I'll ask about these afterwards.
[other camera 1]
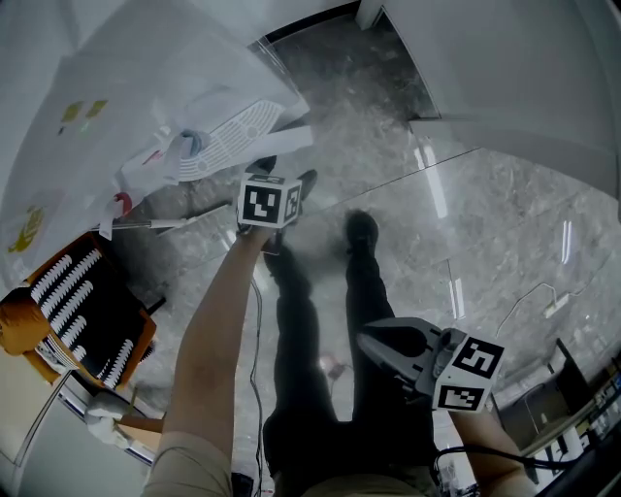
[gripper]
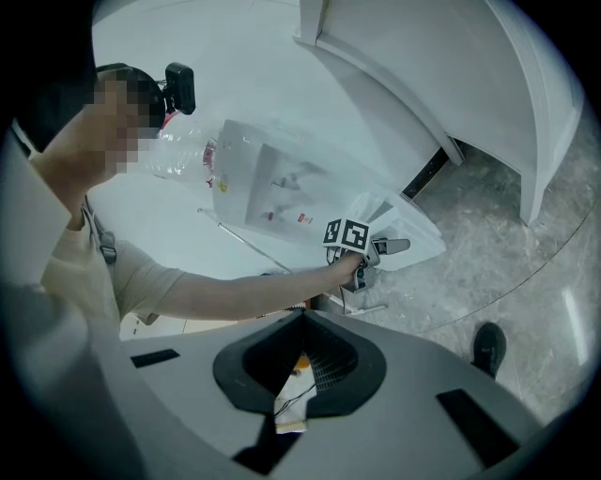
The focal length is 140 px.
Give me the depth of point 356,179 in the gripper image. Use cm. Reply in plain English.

Point 356,179 in the gripper image is at a depth of 33.5 cm.

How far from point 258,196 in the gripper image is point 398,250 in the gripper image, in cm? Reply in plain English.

Straight-line distance, point 398,250 in the gripper image to point 258,196 in the gripper image: 38.1 cm.

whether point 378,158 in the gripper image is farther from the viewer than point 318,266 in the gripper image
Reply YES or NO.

NO.

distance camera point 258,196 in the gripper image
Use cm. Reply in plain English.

The depth of point 258,196 in the gripper image is 37.1 cm.

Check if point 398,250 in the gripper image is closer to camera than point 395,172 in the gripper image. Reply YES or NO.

YES.

